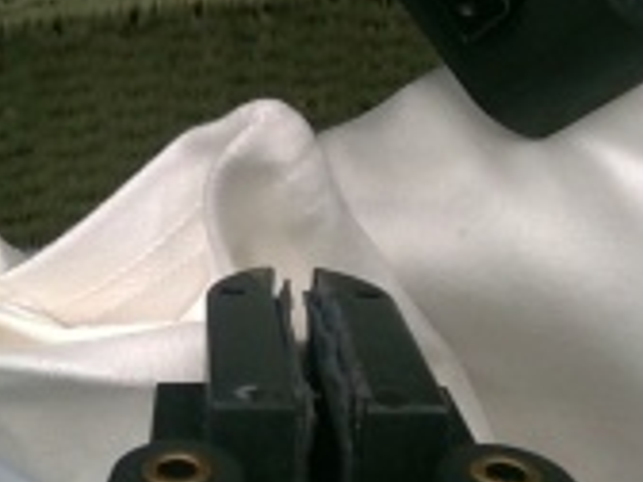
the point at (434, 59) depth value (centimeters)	35
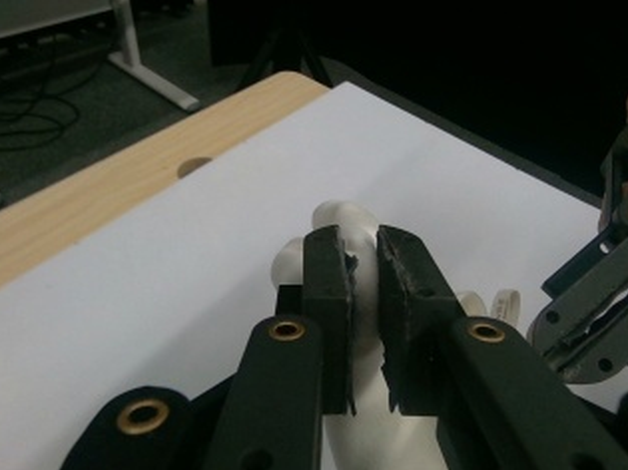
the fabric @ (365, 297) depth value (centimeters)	10
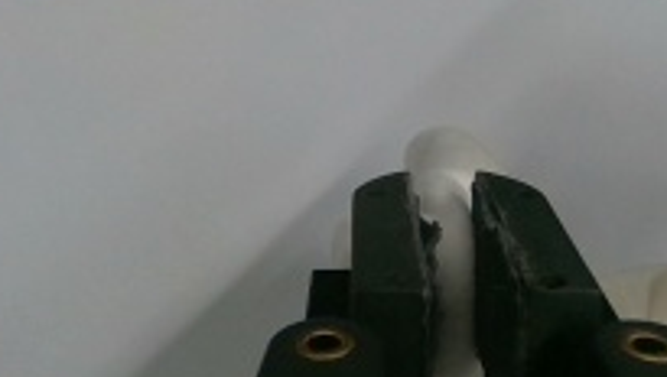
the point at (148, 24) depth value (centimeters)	32
